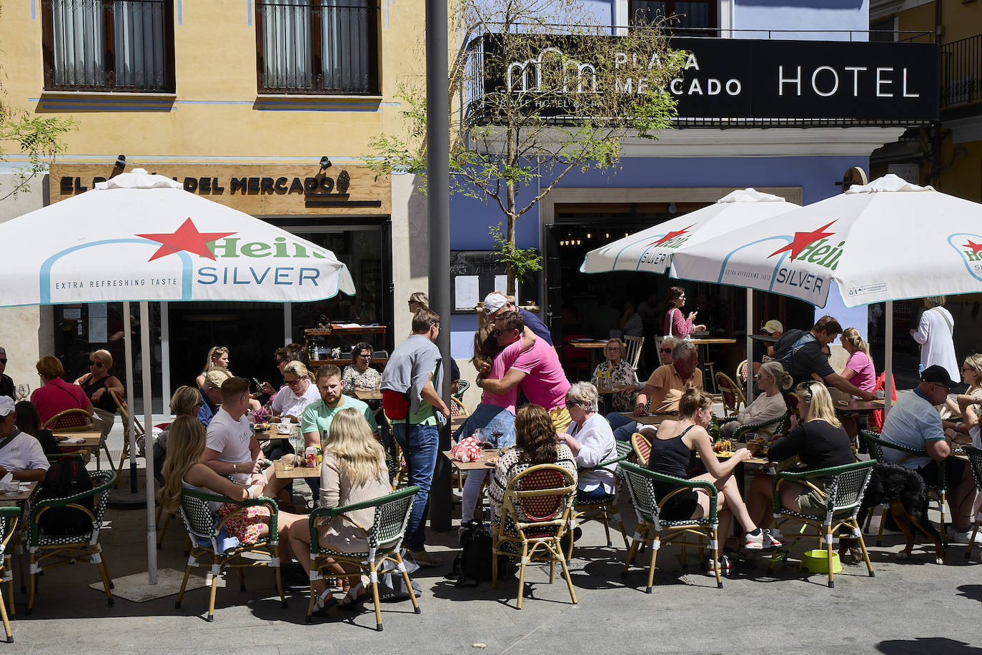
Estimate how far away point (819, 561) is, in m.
7.05
